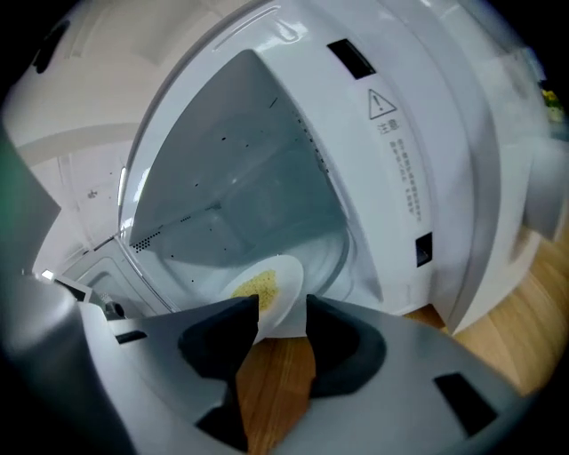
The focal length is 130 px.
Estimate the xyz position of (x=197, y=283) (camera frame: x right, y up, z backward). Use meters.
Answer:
(-0.178, -0.108, -0.237)

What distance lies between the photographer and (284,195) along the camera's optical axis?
316mm

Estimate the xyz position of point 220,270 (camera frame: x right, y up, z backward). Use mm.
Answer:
(-157, -97, -301)

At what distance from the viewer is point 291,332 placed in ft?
0.407

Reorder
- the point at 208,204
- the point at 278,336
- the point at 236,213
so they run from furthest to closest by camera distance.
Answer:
the point at 236,213
the point at 208,204
the point at 278,336

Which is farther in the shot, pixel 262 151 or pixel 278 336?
pixel 262 151

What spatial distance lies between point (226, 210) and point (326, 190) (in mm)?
279

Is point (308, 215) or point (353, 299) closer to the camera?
point (353, 299)

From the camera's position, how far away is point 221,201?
14.03 inches

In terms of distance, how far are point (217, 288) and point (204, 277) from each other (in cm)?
4.1

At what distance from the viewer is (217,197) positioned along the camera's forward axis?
0.321 m

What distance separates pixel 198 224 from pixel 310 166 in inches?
11.54

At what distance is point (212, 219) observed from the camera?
33.6 centimetres

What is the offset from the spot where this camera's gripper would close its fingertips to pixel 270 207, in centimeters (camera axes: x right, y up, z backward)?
(-2.8, 11.2, -22.9)

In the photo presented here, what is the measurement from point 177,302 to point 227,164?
26.1cm

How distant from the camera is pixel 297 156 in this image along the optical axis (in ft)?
0.884

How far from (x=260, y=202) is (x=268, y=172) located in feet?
0.250

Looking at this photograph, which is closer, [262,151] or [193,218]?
[262,151]

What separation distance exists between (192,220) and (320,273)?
294 mm

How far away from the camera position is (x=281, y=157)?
27.7 centimetres

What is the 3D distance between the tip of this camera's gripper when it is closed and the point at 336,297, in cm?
5.6

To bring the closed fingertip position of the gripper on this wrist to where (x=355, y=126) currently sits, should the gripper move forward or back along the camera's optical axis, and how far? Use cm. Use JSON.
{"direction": "back", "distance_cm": 6.5}

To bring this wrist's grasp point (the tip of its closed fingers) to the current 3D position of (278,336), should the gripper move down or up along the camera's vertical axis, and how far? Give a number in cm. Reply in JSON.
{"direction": "down", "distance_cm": 6.7}

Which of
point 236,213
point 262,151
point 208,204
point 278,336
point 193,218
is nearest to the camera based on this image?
point 278,336

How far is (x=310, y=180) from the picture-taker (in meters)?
0.285

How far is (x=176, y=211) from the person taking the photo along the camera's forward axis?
219mm

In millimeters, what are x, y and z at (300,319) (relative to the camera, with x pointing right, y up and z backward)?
(16, -91, -122)
